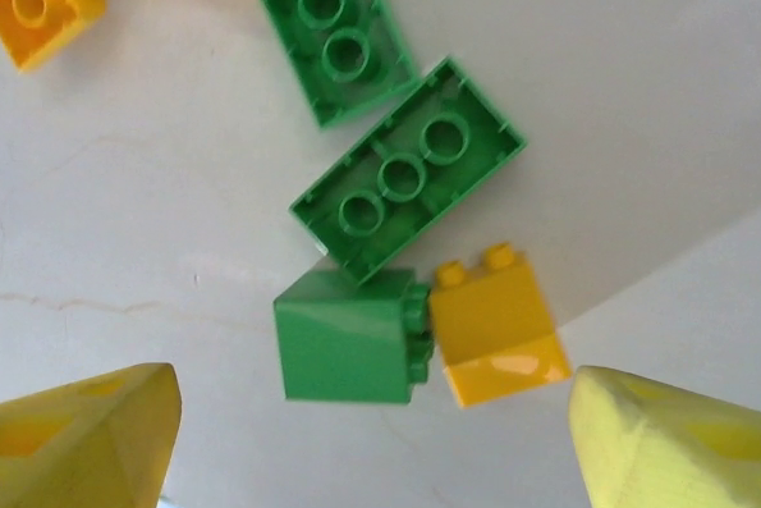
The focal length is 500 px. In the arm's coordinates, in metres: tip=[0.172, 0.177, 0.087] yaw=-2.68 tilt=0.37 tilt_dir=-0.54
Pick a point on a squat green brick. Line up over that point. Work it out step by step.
Squat green brick: pixel (345, 351)
Spot straight below the gripper: (410, 305)
Error right in the picture: about -0.017 m
Error up in the picture: about -0.014 m
Picture right, in the arm's axes = (cos(yaw), sin(yaw)) = (cos(-2.68), sin(-2.68)) = (-0.895, -0.445)
Picture up, in the arm's axes = (-sin(yaw), cos(yaw)) = (0.445, -0.895)
Move = error right * picture right + error up * picture up = -0.017 * (-0.895, -0.445) + (-0.014) * (0.445, -0.895) = (0.009, 0.020) m
Goal = tip + move = (0.172, 0.177) + (0.009, 0.020) = (0.181, 0.197) m
Length of the move = sqrt(0.009^2 + 0.020^2) = 0.022 m
Lined up already (within 0.02 m)? 0.022 >= 0.02, so no
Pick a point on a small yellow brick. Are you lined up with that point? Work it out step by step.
Small yellow brick: pixel (499, 332)
Spot straight below the gripper: (410, 305)
Error right in the picture: about 0.025 m
Error up in the picture: about -0.006 m
Picture right, in the arm's axes = (cos(yaw), sin(yaw)) = (cos(-2.68), sin(-2.68)) = (-0.895, -0.445)
Picture up, in the arm's axes = (-sin(yaw), cos(yaw)) = (0.445, -0.895)
Move = error right * picture right + error up * picture up = 0.025 * (-0.895, -0.445) + (-0.006) * (0.445, -0.895) = (-0.025, -0.006) m
Goal = tip + move = (0.172, 0.177) + (-0.025, -0.006) = (0.147, 0.171) m
Length of the move = sqrt((-0.025)^2 + (-0.006)^2) = 0.026 m
Lined up (within 0.02 m)? 0.026 >= 0.02, so no
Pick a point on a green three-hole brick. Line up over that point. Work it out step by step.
Green three-hole brick: pixel (407, 169)
Spot straight below the gripper: (410, 305)
Error right in the picture: about -0.003 m
Error up in the picture: about 0.037 m
Picture right, in the arm's axes = (cos(yaw), sin(yaw)) = (cos(-2.68), sin(-2.68)) = (-0.895, -0.445)
Picture up, in the arm's axes = (-sin(yaw), cos(yaw)) = (0.445, -0.895)
Move = error right * picture right + error up * picture up = -0.003 * (-0.895, -0.445) + 0.037 * (0.445, -0.895) = (0.019, -0.032) m
Goal = tip + move = (0.172, 0.177) + (0.019, -0.032) = (0.191, 0.145) m
Length of the move = sqrt(0.019^2 + (-0.032)^2) = 0.037 m
Lined up already (within 0.02 m)? 0.037 >= 0.02, so no
